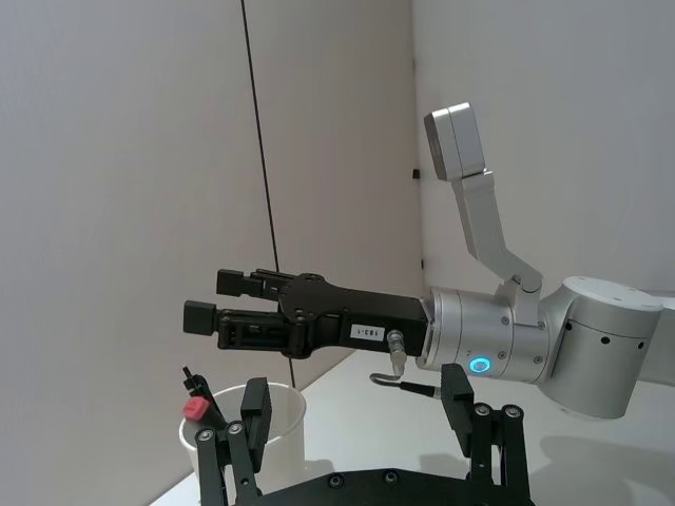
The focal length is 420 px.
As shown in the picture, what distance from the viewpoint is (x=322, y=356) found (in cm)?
57.4

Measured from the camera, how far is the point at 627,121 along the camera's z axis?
56.4cm

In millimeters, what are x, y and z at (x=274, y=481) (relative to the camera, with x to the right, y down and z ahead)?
(-42, 153, 269)

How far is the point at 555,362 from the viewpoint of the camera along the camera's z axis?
0.897 feet

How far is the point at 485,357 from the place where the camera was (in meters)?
0.264

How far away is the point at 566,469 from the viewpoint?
1.211 feet

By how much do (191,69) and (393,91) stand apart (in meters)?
0.399

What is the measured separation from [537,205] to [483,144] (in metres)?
0.133

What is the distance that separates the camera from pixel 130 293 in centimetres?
35.1

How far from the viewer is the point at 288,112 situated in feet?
1.655

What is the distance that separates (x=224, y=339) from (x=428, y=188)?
2.016ft

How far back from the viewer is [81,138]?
31.8 centimetres

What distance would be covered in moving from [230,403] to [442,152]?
9.74 inches

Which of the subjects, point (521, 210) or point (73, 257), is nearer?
point (73, 257)

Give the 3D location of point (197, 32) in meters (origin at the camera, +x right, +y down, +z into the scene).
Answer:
(-0.136, -0.207, 0.397)

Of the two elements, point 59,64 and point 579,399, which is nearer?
point 579,399

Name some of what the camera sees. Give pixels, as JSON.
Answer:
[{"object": "pen holder", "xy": [276, 419]}]

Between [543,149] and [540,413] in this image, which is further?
[543,149]
